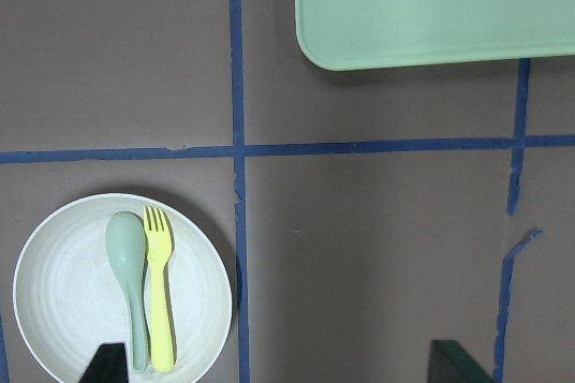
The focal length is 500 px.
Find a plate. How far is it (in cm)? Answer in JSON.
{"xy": [68, 298], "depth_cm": 47.5}
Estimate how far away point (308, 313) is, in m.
0.471
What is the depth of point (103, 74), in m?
0.433
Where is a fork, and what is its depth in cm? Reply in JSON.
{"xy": [157, 226], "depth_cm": 44.6}
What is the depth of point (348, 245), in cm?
45.4
